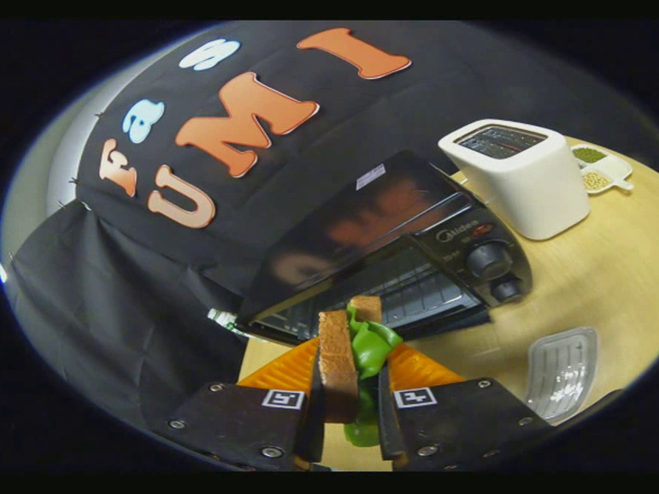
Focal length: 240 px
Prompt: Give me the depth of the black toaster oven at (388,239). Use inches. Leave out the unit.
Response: 6.7

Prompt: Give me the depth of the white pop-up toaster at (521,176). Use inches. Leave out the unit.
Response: 6.4

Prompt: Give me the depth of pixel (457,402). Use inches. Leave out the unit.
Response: 2.2

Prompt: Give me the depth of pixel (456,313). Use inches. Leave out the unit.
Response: 9.3

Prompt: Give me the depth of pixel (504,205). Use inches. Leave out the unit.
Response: 8.7

